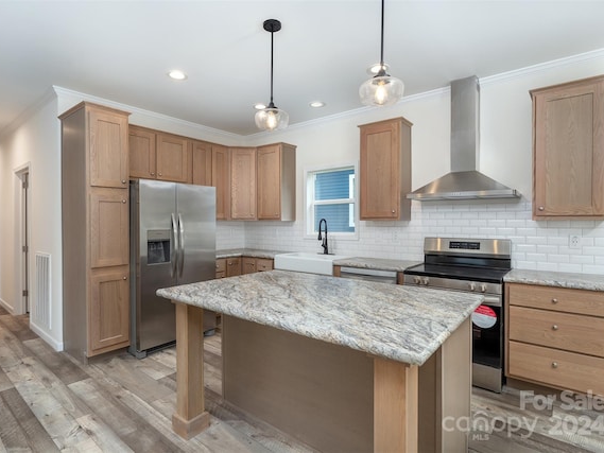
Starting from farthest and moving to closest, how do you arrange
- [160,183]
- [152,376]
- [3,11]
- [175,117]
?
[175,117]
[160,183]
[152,376]
[3,11]

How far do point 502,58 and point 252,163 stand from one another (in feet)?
10.0

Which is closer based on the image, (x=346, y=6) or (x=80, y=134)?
(x=346, y=6)

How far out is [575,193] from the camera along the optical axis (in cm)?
265

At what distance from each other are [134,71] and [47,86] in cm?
103

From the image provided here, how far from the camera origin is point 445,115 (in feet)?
11.5

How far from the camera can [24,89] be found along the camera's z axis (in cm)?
333

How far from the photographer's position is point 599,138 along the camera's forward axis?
2.56 m

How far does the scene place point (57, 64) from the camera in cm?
279

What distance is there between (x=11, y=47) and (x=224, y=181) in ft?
8.58

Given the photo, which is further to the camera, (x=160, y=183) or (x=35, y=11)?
(x=160, y=183)

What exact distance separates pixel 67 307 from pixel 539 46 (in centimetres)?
477

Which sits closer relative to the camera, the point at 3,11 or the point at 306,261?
the point at 3,11

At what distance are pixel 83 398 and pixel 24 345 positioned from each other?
5.54 feet

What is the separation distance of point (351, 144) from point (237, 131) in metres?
1.81

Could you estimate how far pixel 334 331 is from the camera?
4.03ft

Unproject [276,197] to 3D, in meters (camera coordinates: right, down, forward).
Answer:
(-0.35, -0.38, 4.55)

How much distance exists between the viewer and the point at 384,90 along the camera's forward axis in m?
1.81

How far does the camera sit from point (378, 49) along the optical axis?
8.86ft

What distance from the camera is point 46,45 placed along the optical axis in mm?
2493

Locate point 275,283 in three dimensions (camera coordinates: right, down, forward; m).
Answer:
(-0.17, 0.36, 2.12)

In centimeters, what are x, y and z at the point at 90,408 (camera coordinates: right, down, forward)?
(-148, 128, 234)

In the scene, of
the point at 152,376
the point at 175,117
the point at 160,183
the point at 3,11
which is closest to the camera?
the point at 3,11
